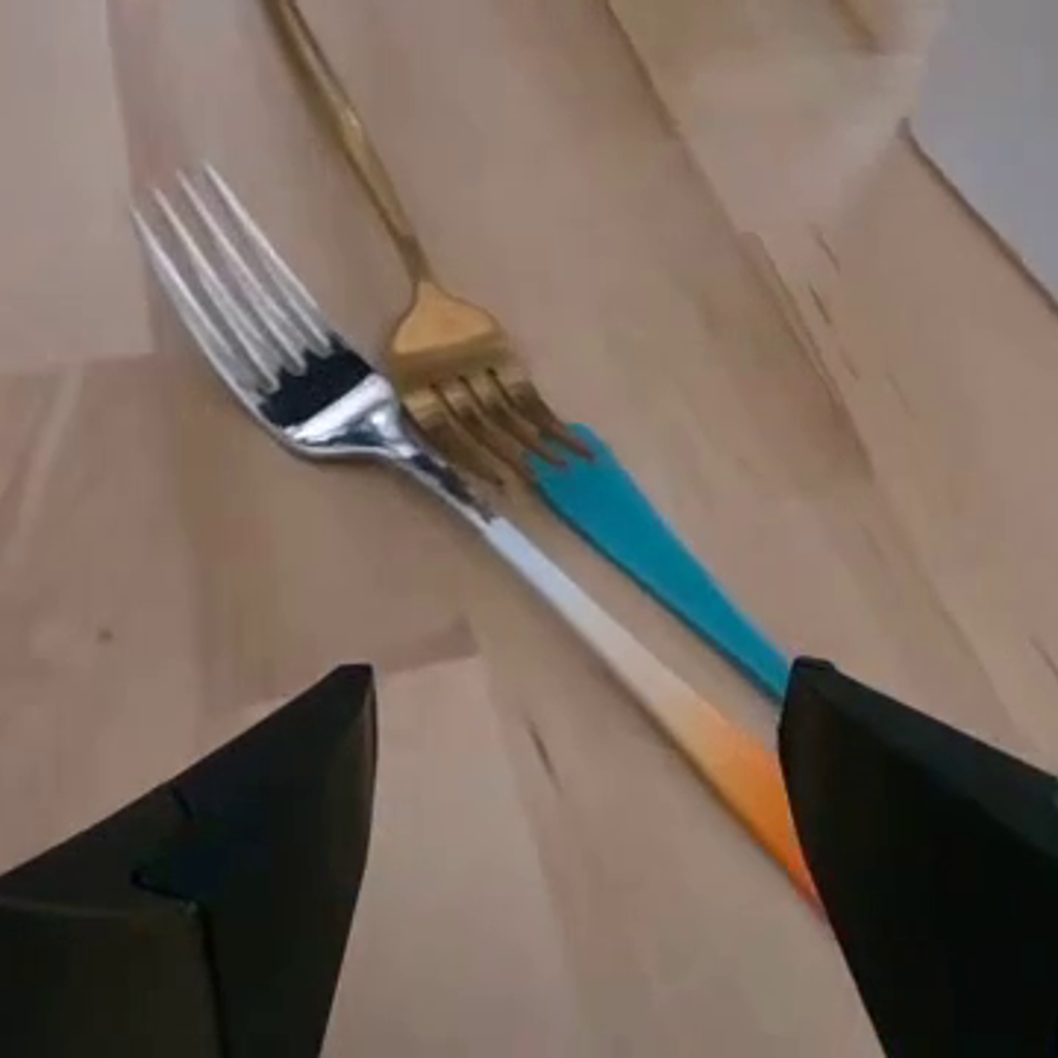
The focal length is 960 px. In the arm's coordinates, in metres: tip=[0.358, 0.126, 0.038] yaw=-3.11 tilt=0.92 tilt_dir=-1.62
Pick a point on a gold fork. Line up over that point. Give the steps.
Gold fork: pixel (483, 412)
Where the gripper would land: (534, 822)
Error right in the picture ~ -0.009 m
Error up in the picture ~ 0.080 m
Picture right, in the arm's axes = (cos(yaw), sin(yaw)) = (cos(-3.11), sin(-3.11)) = (-1.000, -0.032)
Picture up, in the arm's axes = (-sin(yaw), cos(yaw)) = (0.032, -1.000)
Move = error right * picture right + error up * picture up = -0.009 * (-1.000, -0.032) + 0.080 * (0.032, -1.000) = (0.012, -0.080) m
Goal = tip + move = (0.358, 0.126) + (0.012, -0.080) = (0.370, 0.046) m
Length of the move = sqrt(0.012**2 + (-0.080)**2) = 0.081 m
Lined up before the move (within 0.02 m)? 0.081 >= 0.02, so no
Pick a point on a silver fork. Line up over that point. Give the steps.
Silver fork: pixel (307, 383)
Where the gripper would land: (534, 822)
Error right in the picture ~ -0.045 m
Error up in the picture ~ 0.084 m
Picture right, in the arm's axes = (cos(yaw), sin(yaw)) = (cos(-3.11), sin(-3.11)) = (-1.000, -0.032)
Picture up, in the arm's axes = (-sin(yaw), cos(yaw)) = (0.032, -1.000)
Move = error right * picture right + error up * picture up = -0.045 * (-1.000, -0.032) + 0.084 * (0.032, -1.000) = (0.048, -0.083) m
Goal = tip + move = (0.358, 0.126) + (0.048, -0.083) = (0.406, 0.043) m
Length of the move = sqrt(0.048**2 + (-0.083)**2) = 0.096 m
Lined up before the move (within 0.02 m)? 0.096 >= 0.02, so no
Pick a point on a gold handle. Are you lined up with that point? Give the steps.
Gold handle: pixel (307, 54)
Where the gripper would land: (534, 822)
Error right in the picture ~ -0.057 m
Error up in the picture ~ 0.193 m
Picture right, in the arm's axes = (cos(yaw), sin(yaw)) = (cos(-3.11), sin(-3.11)) = (-1.000, -0.032)
Picture up, in the arm's axes = (-sin(yaw), cos(yaw)) = (0.032, -1.000)
Move = error right * picture right + error up * picture up = -0.057 * (-1.000, -0.032) + 0.193 * (0.032, -1.000) = (0.063, -0.191) m
Goal = tip + move = (0.358, 0.126) + (0.063, -0.191) = (0.421, -0.065) m
Length of the move = sqrt(0.063**2 + (-0.191)**2) = 0.201 m
Lined up (within 0.02 m)? 0.201 >= 0.02, so no
